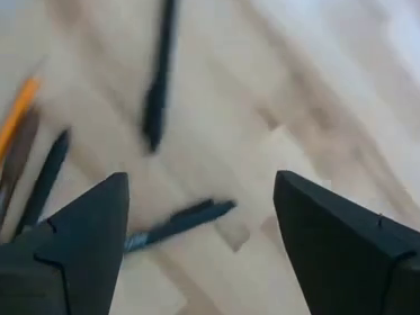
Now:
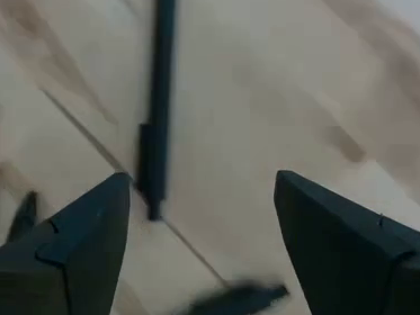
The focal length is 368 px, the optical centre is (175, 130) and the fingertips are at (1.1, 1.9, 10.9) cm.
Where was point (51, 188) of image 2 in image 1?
[79, 125]
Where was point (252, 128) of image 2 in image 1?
[215, 100]
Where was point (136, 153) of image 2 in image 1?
[144, 105]
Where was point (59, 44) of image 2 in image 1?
[94, 27]
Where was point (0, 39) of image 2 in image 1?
[53, 16]
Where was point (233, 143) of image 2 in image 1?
[204, 108]
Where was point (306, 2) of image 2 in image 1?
[247, 29]
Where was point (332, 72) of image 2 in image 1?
[260, 72]
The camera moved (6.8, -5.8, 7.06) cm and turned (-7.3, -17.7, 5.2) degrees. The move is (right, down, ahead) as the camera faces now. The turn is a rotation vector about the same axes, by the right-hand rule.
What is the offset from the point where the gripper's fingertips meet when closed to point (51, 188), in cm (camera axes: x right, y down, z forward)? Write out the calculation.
Match in image 1: (79, 125)
Lens distortion: small
With the camera's turn undone = (79, 125) rotated by (7.3, 17.7, -5.2) degrees = (192, 82)
Parallax in x = 192 - 51 = 141 px
Pixels from centre = 192 - 175 = 17 px
Depth = (focal length * move right - pixels from centre * move ahead) / parallax = (368 * 6.8 - 17 * 7.06) / 141 = (2502.4 - 120.02) / 141 = 2382.38 / 141 = 16.9 cm
Right of the camera = (x - centre x) * depth / focal length = (51 - 175) * 16.9 / 368 = -5.7 cm
Down from the camera = (y - centre y) * depth / focal length = (188 - 130) * 16.9 / 368 = 2.7 cm
From the fingertips = (right, down, depth) - fingertips = (-5.7, 2.7, 16.9) - (1.1, 1.9, 10.9) = (-6.8, 0.8, 6.0) cm
If I closed now, would that point be between the fingertips? no
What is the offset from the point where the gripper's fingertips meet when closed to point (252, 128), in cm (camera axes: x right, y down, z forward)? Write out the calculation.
Match in image 1: (215, 100)
Lens distortion: small
With the camera's turn undone = (215, 100) rotated by (7.3, 17.7, -5.2) degrees = (335, 37)
Parallax in y = 37 - 128 = -91 px
Pixels from centre = 37 - 130 = -93 px
Depth = (focal length * move down - pixels from centre * move ahead) / parallax = (368 * (-5.8) - (-93) * 7.06) / (-91) = (-2134.4 - (-656.58)) / (-91) = -1477.82 / (-91) = 16.2 cm
Right of the camera = (x - centre x) * depth / focal length = (252 - 175) * 16.2 / 368 = 3.4 cm
Down from the camera = (y - centre y) * depth / focal length = (128 - 130) * 16.2 / 368 = -0.1 cm
From the fingertips = (right, down, depth) - fingertips = (3.4, -0.1, 16.2) - (1.1, 1.9, 10.9) = (2.3, -2.0, 5.3) cm
If I closed now, would that point be between the fingertips? no
